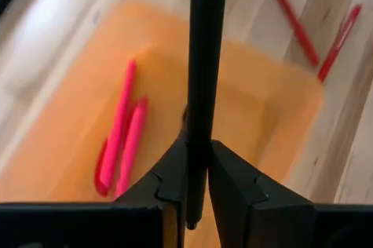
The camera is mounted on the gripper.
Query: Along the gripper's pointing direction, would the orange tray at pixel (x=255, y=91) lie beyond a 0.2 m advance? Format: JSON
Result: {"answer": false}
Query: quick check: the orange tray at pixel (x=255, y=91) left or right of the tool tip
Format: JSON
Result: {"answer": "right"}
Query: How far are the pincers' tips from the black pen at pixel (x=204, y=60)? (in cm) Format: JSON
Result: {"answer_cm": 4.6}
